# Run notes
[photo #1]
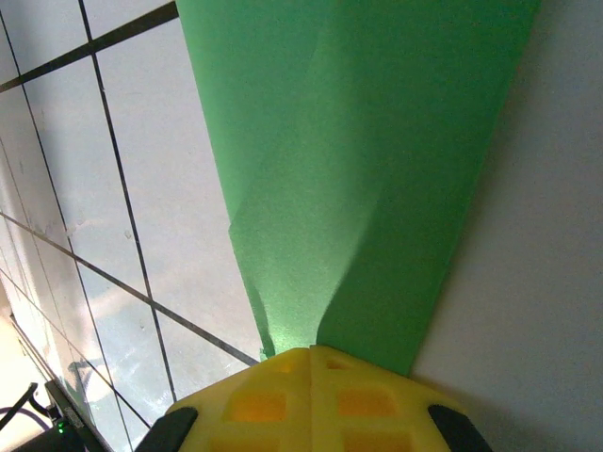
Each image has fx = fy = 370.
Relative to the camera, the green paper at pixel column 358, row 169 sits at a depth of 2.7 in.
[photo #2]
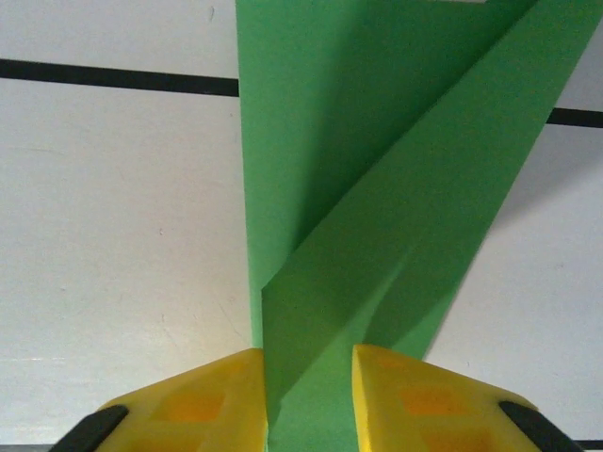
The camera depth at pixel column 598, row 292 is 4.2 in.
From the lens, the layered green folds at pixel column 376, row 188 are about 3.2 in away.
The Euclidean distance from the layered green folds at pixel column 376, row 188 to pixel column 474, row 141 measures 1.0 in.
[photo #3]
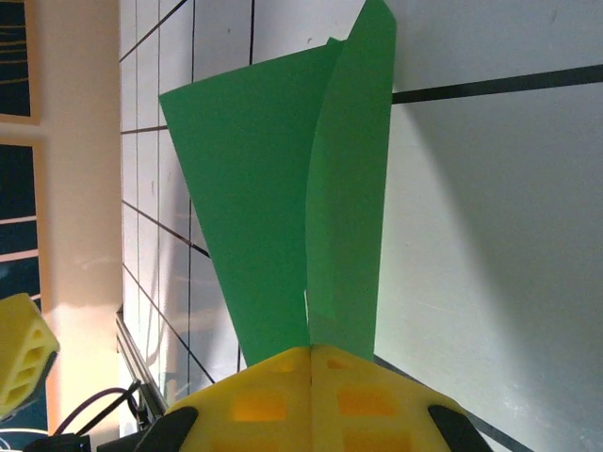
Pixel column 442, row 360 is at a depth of 4.9 in.
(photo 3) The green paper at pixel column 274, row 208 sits 4.6 in from the camera.
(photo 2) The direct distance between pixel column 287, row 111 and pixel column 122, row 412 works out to 2.6 in.
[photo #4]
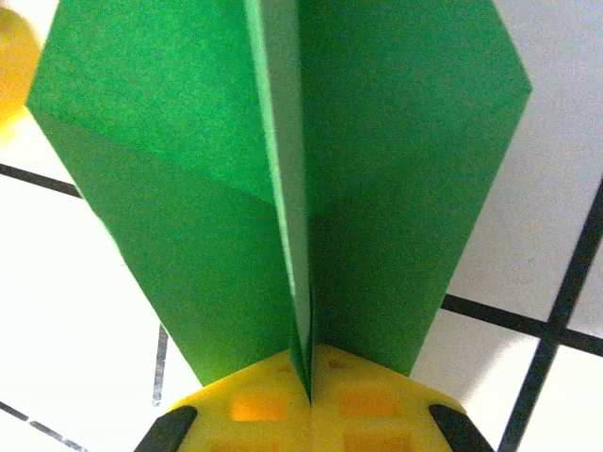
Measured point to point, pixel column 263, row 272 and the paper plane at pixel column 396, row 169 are 1.2 in apart.
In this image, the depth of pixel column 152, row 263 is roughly 2.6 in.
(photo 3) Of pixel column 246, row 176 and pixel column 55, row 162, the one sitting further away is pixel column 55, row 162.
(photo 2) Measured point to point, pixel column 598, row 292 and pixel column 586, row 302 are 0.2 in apart.
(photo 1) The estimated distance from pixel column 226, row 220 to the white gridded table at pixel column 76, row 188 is 4.8 in.
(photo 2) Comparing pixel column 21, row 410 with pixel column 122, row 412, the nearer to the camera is pixel column 122, row 412.
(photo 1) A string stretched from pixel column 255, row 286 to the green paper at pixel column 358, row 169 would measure 1.9 in.
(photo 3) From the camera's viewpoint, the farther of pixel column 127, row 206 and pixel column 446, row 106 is pixel column 127, row 206.
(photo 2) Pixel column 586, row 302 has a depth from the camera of 4.2 in.
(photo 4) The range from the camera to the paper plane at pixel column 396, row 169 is 2.6 in.
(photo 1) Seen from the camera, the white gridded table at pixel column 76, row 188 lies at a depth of 7.2 in.
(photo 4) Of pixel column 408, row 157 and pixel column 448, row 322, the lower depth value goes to pixel column 408, row 157.
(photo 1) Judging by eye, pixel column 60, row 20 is 5.4 in from the camera.
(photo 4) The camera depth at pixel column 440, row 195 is 2.7 in.
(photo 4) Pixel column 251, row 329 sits 2.9 in from the camera.
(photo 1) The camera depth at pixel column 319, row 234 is 3.1 in.
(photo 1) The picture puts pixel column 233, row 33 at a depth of 3.1 in.
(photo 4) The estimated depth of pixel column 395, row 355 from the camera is 3.3 in.
